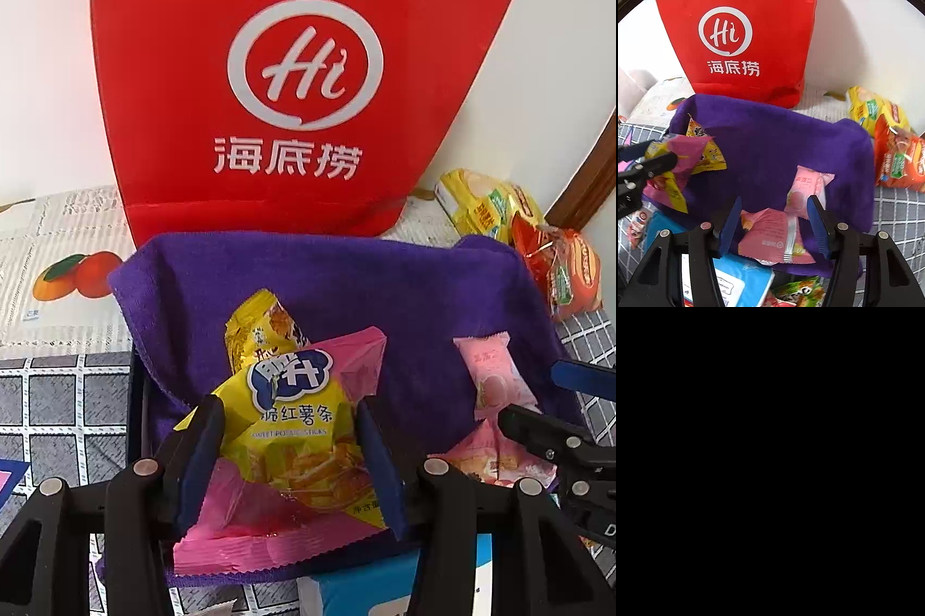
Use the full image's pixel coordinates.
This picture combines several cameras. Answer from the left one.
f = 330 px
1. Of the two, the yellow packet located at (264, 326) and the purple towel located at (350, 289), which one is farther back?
The purple towel, by depth.
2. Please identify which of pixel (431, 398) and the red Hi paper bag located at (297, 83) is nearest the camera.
The red Hi paper bag located at (297, 83) is nearer the lens.
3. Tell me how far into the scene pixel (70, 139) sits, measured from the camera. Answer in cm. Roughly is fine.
Its depth is about 22 centimetres.
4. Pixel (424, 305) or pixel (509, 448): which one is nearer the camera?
pixel (509, 448)
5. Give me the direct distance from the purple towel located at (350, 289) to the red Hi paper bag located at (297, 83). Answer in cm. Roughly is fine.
About 15 centimetres apart.
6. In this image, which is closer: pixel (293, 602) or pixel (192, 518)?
It looks like pixel (192, 518) is nearer.
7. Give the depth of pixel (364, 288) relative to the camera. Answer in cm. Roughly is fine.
Pixel (364, 288) sits about 25 centimetres away.
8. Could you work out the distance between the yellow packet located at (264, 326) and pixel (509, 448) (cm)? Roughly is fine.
I'd say 15 centimetres.
